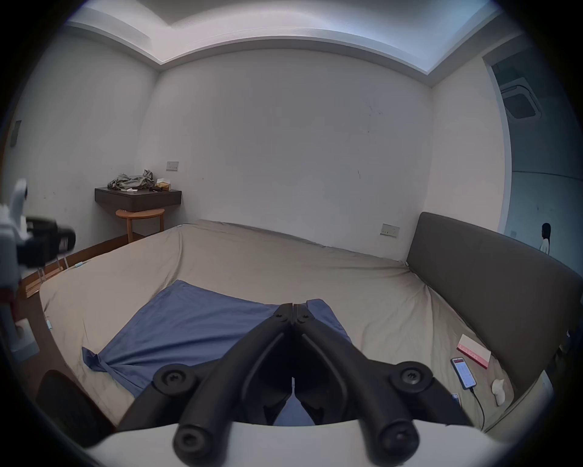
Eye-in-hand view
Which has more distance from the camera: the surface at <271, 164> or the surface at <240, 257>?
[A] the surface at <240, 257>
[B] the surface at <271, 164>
[B]
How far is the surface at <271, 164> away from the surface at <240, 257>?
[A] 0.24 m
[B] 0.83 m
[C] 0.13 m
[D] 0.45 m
[B]
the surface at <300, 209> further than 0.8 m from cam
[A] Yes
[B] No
[A]
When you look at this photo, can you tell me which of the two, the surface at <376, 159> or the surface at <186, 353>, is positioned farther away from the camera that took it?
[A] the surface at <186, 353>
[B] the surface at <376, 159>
[B]
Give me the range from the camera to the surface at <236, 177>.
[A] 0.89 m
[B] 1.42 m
[B]
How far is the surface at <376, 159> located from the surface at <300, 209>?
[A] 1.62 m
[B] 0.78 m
[B]
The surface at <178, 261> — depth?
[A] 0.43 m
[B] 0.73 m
[B]
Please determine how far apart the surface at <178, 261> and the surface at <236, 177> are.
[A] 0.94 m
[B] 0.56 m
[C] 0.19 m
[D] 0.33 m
[A]
